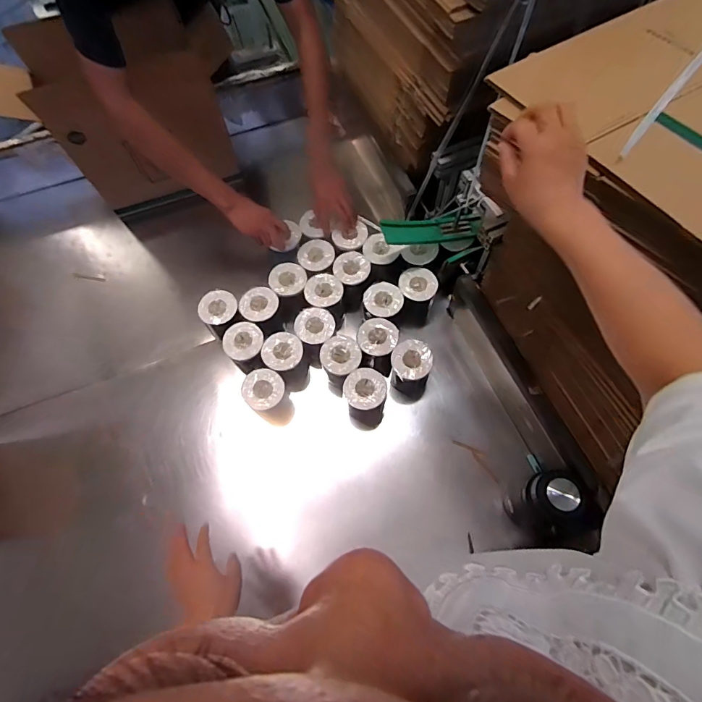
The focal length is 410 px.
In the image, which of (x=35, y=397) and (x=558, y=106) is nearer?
(x=558, y=106)

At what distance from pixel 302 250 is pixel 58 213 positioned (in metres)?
0.936

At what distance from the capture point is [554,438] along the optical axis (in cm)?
84.4

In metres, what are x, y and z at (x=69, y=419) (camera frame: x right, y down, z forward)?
(-0.692, 0.168, 1.008)

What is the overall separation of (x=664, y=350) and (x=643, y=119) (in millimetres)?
341

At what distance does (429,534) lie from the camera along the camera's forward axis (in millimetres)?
842

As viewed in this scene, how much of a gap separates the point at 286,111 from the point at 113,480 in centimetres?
122.5

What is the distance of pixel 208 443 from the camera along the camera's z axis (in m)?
0.979

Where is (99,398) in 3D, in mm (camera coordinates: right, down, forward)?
(-633, 119, 1034)

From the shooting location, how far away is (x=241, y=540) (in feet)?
2.981

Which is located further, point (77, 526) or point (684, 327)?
point (77, 526)

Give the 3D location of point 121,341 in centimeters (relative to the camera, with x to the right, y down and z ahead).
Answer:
(-61.0, -2.6, 109.0)

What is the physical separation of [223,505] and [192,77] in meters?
1.002

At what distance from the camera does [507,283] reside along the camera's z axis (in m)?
0.833

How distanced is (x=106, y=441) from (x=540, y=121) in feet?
3.534

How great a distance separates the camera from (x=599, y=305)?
416 mm

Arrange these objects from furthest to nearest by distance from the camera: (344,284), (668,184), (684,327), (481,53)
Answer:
1. (344,284)
2. (481,53)
3. (668,184)
4. (684,327)

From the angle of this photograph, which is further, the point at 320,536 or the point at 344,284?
the point at 344,284

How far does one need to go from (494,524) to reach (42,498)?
1.003 m

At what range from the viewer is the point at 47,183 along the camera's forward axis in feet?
4.170

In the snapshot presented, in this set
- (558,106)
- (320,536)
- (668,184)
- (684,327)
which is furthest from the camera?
(320,536)

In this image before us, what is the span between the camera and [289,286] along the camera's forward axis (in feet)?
3.260

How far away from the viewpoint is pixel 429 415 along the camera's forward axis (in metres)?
0.990
